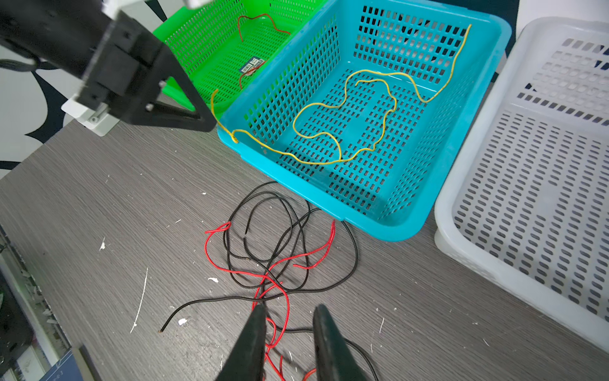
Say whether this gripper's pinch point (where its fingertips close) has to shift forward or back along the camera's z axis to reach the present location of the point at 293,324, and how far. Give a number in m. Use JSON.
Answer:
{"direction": "forward", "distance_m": 0.171}

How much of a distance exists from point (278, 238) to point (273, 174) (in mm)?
113

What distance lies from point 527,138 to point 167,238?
565 millimetres

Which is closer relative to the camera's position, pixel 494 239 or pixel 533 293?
pixel 533 293

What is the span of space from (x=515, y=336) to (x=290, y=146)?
359 mm

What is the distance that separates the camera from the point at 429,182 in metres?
0.205

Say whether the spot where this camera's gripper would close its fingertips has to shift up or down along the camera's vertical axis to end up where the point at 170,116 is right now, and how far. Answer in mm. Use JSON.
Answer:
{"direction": "up", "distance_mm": 118}

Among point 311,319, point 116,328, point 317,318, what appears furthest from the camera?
point 116,328

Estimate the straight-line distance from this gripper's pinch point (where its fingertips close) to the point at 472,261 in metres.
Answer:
0.172

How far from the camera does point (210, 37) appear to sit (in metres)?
0.468

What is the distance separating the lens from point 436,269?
10.61 inches

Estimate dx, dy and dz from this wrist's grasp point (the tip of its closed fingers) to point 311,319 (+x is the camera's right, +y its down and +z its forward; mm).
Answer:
(22, 98, 171)

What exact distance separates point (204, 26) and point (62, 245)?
465 mm

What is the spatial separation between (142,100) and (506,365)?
0.426m

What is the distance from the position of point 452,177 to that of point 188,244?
34.9 cm

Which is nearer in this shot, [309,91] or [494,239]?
[494,239]

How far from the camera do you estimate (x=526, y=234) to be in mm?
266

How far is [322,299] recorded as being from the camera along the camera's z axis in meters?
0.273

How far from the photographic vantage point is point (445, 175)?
206 mm

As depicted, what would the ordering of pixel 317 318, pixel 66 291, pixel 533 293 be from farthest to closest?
pixel 66 291
pixel 533 293
pixel 317 318

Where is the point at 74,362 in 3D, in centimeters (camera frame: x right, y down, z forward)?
(-27.8, 20.1, 26.9)

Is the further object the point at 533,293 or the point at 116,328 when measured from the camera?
the point at 116,328

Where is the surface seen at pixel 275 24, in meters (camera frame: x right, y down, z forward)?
(-0.043, -0.378, 0.516)

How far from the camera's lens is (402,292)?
0.867 feet

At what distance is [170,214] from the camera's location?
35.1 centimetres

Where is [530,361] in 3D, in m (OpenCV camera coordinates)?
(0.250, 0.165, 0.224)

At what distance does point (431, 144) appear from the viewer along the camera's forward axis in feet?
0.883
